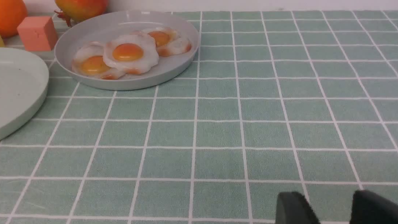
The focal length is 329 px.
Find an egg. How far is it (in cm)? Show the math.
Pixel: (128, 52)
Edges: (103, 60), (155, 49)
Apparent span = √((155 − 103)² + (60 − 49)²) = 53 px
Real span ≈ 7.0 cm
Distance from the camera = focal length × real span ÷ apparent span = 329 × 7.0 ÷ 53 = 43.5 cm
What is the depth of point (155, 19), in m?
0.51
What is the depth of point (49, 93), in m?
0.39
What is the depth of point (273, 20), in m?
0.52
